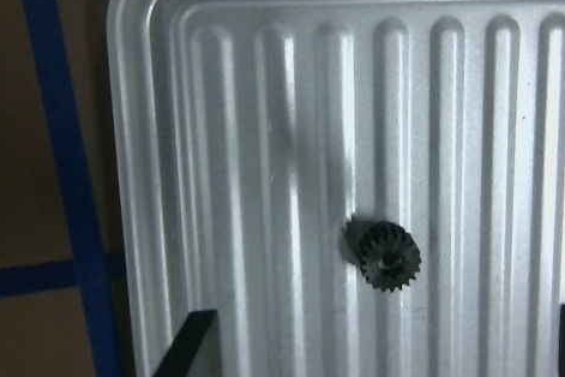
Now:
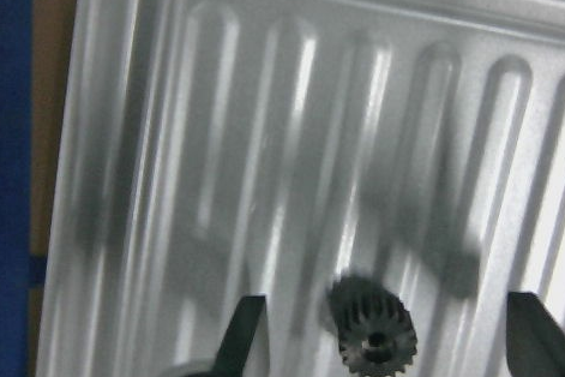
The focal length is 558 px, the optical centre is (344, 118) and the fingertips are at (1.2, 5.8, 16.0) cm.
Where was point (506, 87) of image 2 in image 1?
[447, 42]
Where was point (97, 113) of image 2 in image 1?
[137, 130]
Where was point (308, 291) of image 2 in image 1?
[328, 234]
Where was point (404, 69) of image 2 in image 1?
[365, 45]
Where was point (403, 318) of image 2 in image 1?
[405, 237]
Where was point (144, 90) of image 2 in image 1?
[169, 105]
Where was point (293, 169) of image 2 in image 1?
[296, 142]
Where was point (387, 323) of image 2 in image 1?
[393, 243]
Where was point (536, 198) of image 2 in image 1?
[489, 124]
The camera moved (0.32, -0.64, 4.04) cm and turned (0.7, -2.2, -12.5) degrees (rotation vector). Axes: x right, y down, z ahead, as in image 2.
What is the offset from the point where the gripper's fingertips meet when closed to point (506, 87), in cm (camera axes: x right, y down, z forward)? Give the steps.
Match in image 1: (447, 42)
Lens distortion: small
Corrected for the turn = (447, 42) rotated by (-0.7, 2.2, 12.5) degrees = (482, 75)
Disparity in x = 482 - 506 = -24 px
Pixels from centre = 482 - 344 = 138 px
Depth = (focal length · move right - pixels from centre · move ahead) / disparity = (558 · 0.32 - 138 · 4.04) / (-24) = (178.56 - 557.52) / (-24) = -378.96 / (-24) = 15.8 cm
Right of the camera = (x - centre x) · depth / focal length = (506 - 344) · 15.8 / 558 = 4.6 cm
Down from the camera = (y - centre y) · depth / focal length = (87 - 118) · 15.8 / 558 = -0.9 cm
From the fingertips = (right, down, depth) - fingertips = (4.6, -0.9, 15.8) - (1.2, 5.8, 16.0) = (3.4, -6.7, -0.2) cm
Is that point where the fingertips would close? no
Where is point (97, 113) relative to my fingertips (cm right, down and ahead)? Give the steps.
Match in image 1: (137, 130)
Lens distortion: small
Corrected for the turn = (137, 130) rotated by (-0.7, 2.2, 12.5) degrees = (162, 94)
Disparity in x = 162 - 97 = 65 px
Pixels from centre = 162 - 344 = -182 px
Depth = (focal length · move right - pixels from centre · move ahead) / disparity = (558 · 0.32 - (-182) · 4.04) / 65 = (178.56 - (-735.28)) / 65 = 913.84 / 65 = 14.1 cm
Right of the camera = (x - centre x) · depth / focal length = (97 - 344) · 14.1 / 558 = -6.2 cm
Down from the camera = (y - centre y) · depth / focal length = (113 - 118) · 14.1 / 558 = -0.1 cm
From the fingertips = (right, down, depth) - fingertips = (-6.2, -0.1, 14.1) - (1.2, 5.8, 16.0) = (-7.4, -5.9, -1.9) cm
Is that point where the fingertips would close? no
